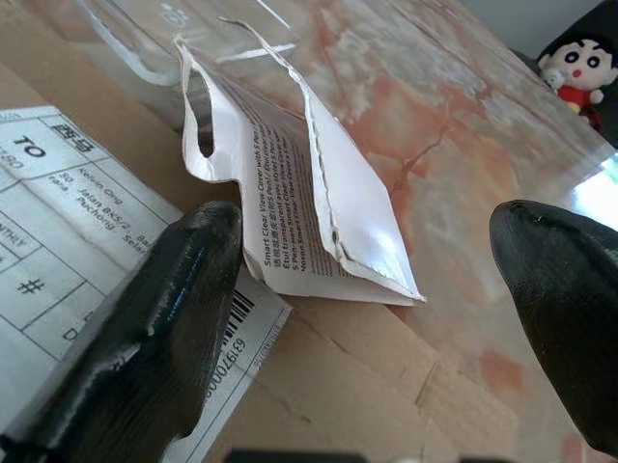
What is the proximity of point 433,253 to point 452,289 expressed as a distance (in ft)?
0.060

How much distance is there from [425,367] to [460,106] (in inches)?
9.82

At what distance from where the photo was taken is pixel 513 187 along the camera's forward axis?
26.3 centimetres

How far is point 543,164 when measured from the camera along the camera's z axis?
0.331m

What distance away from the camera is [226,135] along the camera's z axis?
0.106 meters

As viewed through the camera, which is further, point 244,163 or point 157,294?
point 244,163

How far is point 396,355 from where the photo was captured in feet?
0.394

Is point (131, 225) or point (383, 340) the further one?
point (383, 340)

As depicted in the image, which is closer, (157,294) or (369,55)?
(157,294)

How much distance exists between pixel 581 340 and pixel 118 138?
123mm

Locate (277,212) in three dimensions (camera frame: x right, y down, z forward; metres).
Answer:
(-0.009, -0.004, 0.108)

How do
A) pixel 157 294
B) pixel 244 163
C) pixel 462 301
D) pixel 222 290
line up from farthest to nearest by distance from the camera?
1. pixel 462 301
2. pixel 244 163
3. pixel 222 290
4. pixel 157 294

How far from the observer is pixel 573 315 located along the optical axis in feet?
0.230

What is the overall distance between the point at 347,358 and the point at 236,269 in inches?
1.63

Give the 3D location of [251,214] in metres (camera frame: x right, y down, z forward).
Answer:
(-0.015, -0.003, 0.101)

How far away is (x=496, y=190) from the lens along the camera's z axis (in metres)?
0.245

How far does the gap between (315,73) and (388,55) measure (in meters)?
0.108

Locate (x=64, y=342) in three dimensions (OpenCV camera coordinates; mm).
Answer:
(-46, 22, 73)

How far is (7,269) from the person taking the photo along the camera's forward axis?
77 mm

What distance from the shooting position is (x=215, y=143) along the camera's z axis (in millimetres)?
101

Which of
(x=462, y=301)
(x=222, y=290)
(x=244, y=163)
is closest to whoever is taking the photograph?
(x=222, y=290)

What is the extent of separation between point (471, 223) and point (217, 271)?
16.3cm

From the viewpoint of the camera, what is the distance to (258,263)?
0.321ft
